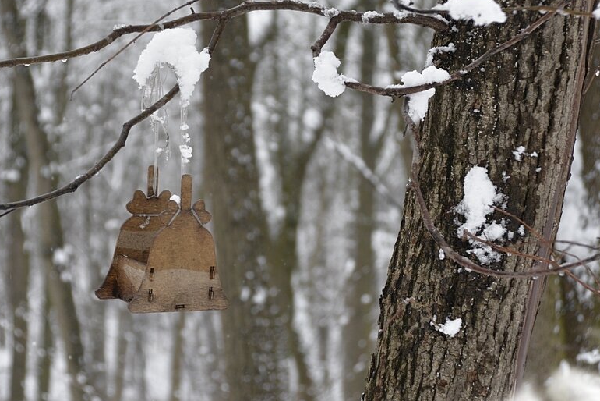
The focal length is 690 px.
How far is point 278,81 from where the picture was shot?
975 cm

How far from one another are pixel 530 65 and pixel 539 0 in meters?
0.20

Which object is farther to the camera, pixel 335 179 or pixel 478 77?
pixel 335 179

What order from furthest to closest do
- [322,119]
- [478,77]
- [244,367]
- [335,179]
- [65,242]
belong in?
1. [335,179]
2. [322,119]
3. [65,242]
4. [244,367]
5. [478,77]

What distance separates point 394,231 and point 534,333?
8594 millimetres

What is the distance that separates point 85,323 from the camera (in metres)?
14.0

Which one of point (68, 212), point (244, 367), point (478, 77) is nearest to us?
point (478, 77)

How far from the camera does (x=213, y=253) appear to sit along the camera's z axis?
7.20 ft

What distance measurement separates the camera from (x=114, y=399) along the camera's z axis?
1349 cm

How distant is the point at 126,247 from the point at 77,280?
11136mm

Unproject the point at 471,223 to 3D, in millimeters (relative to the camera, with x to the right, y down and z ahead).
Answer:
(508, 67, 2104)

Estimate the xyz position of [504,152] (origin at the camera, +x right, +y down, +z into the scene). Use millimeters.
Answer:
(604, -144, 2088)

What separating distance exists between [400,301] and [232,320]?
3.41 m

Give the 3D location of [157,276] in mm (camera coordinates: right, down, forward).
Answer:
(-435, 231, 2071)

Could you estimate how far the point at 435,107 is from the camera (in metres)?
2.15

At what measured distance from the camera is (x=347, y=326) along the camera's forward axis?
1173 cm

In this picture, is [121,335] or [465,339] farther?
[121,335]

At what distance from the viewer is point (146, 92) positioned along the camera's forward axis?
2.18 metres

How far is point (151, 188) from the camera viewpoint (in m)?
2.34

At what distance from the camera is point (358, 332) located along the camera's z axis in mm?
11084

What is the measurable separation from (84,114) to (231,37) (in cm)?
572

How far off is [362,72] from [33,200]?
7.57 m

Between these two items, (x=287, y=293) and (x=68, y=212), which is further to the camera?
(x=68, y=212)
